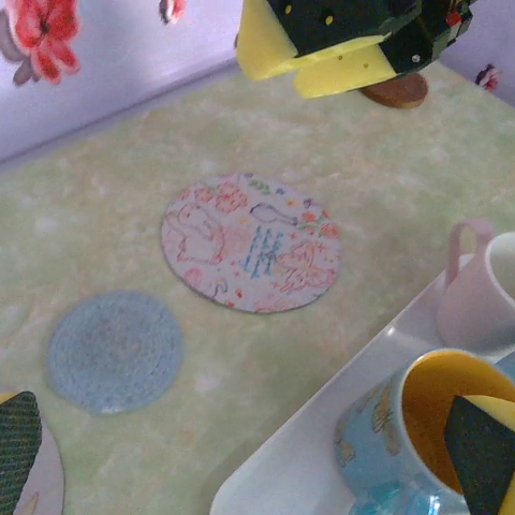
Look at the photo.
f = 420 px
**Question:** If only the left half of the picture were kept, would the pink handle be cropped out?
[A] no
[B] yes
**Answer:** [B] yes

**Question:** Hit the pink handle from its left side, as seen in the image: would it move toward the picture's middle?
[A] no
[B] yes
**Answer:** [A] no

